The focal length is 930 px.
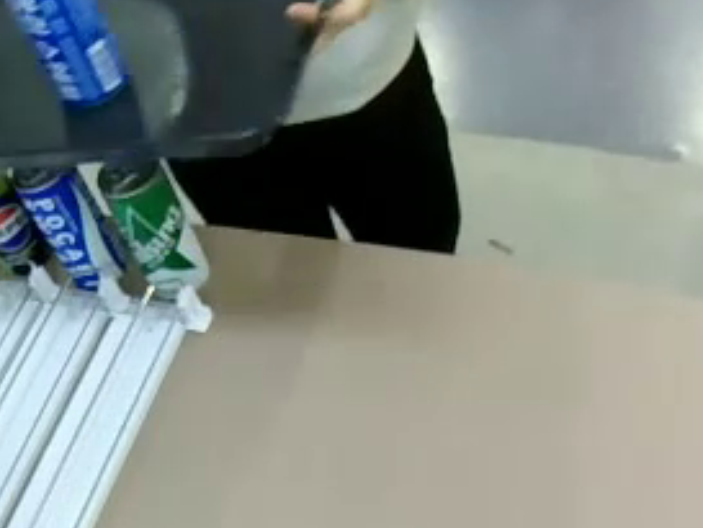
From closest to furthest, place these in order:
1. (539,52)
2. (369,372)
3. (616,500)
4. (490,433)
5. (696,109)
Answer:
(616,500) → (490,433) → (369,372) → (696,109) → (539,52)

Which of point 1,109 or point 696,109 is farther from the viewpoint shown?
point 696,109

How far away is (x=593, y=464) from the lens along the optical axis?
2.010ft

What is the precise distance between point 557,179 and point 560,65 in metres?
0.400

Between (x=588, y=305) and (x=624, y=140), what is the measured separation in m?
1.501

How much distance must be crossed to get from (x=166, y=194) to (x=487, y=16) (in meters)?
1.925

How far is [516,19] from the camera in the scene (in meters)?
2.425

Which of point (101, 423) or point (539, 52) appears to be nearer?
point (101, 423)

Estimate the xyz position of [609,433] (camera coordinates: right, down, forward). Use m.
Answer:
(0.181, 0.111, 0.626)

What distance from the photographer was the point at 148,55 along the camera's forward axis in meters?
0.655

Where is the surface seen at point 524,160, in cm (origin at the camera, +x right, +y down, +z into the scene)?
(39.0, -23.6, 208.4)

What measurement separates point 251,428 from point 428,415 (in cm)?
13.1

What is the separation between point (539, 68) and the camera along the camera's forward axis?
228.5 centimetres

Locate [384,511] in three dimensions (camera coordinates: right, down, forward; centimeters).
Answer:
(2.5, 16.5, 61.4)

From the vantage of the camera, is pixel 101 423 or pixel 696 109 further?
pixel 696 109

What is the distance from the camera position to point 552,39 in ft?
7.704

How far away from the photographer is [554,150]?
6.861ft

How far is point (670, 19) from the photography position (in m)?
2.352

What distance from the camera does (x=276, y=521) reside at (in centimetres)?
62.1

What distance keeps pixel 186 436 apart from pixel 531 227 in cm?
139.1

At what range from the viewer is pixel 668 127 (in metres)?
2.096

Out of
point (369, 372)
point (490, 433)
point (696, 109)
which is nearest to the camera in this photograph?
point (490, 433)

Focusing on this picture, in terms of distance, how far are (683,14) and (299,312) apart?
6.600 feet
